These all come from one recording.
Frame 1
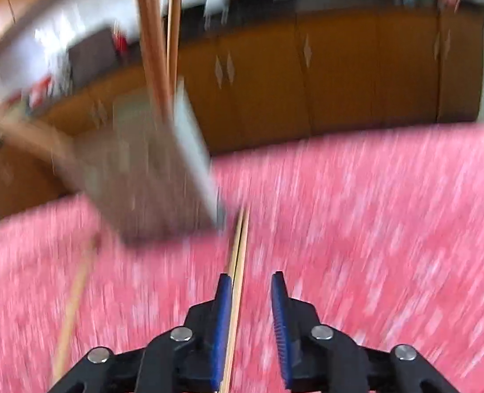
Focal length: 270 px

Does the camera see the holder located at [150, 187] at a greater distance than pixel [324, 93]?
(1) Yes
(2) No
2
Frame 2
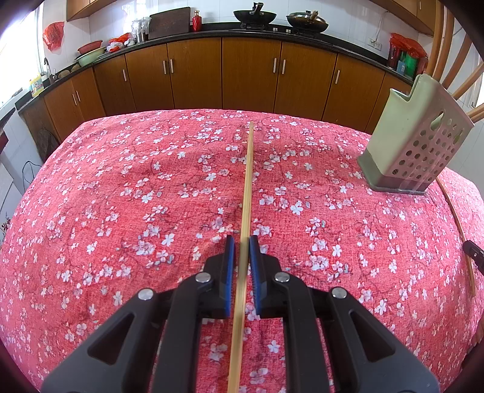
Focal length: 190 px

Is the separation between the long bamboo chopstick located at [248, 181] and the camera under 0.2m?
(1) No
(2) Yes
2
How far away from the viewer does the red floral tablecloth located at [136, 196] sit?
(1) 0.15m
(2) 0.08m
1
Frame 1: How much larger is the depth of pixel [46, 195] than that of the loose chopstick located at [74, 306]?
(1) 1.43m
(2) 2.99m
1
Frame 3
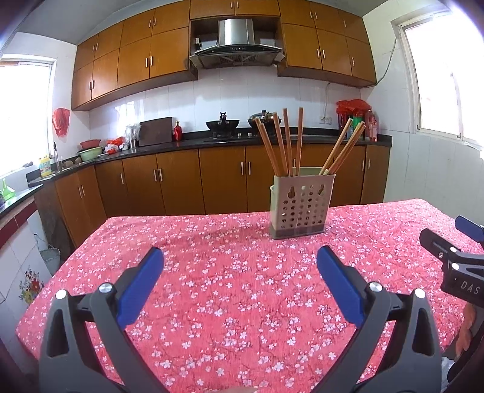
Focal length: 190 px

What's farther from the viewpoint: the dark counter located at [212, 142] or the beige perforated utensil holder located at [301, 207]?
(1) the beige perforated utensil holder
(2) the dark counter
2
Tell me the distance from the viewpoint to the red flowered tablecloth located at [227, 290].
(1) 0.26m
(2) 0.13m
1
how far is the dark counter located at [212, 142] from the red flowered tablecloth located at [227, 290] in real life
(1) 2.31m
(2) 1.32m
2
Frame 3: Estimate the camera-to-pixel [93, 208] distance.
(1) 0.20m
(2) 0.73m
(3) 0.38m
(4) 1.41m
4
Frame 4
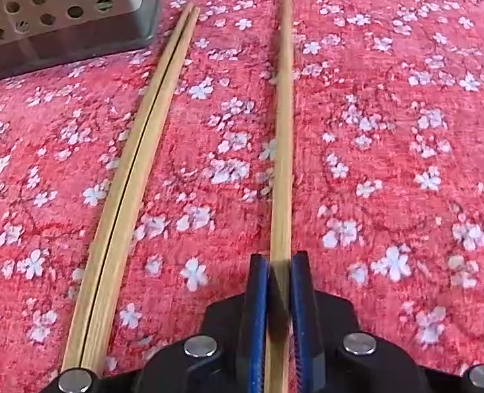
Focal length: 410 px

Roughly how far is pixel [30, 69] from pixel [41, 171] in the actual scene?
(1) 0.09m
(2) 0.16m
1
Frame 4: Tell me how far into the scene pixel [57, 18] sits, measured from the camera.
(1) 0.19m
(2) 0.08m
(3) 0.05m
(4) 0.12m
1
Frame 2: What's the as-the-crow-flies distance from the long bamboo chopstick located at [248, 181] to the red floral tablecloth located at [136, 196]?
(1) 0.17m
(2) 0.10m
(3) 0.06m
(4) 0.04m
2
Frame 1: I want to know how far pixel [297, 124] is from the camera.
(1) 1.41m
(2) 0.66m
1
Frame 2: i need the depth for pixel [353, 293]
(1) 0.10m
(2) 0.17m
1
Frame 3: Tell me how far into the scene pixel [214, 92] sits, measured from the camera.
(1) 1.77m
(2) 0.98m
1
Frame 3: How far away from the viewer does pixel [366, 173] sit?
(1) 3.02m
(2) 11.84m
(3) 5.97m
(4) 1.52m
4
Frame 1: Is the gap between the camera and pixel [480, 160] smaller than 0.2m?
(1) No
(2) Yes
1
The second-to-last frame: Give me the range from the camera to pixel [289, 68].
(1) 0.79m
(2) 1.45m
2
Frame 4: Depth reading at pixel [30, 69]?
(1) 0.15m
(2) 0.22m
2
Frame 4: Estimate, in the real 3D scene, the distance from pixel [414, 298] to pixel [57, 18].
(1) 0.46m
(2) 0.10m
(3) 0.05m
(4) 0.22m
4
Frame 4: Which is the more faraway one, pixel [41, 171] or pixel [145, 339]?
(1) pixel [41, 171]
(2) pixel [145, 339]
1
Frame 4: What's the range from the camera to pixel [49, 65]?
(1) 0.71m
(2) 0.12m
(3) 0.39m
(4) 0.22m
4
